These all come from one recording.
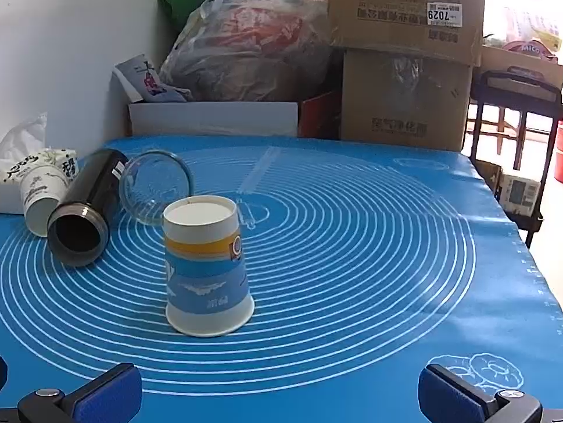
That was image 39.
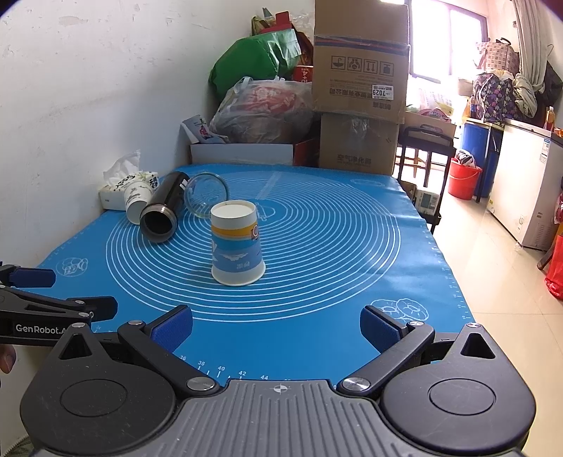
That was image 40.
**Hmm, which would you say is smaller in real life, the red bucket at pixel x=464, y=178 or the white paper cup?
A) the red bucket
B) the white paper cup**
B)

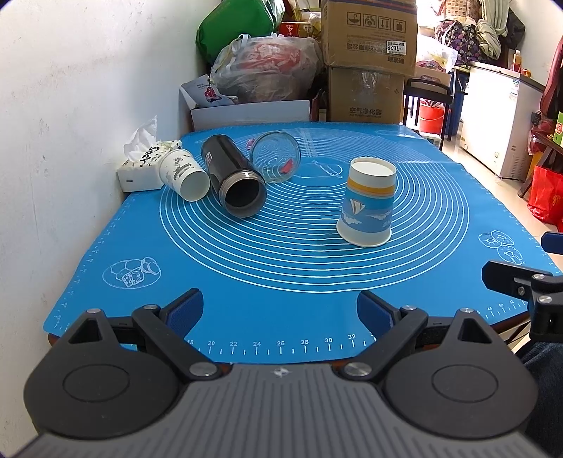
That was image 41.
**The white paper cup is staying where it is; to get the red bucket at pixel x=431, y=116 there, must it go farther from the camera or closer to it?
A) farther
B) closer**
B)

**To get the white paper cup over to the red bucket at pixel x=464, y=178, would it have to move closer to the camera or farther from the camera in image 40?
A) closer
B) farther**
B)

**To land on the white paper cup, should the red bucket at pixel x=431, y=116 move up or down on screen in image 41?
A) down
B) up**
A)

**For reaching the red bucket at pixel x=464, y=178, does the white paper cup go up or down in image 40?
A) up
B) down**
A)

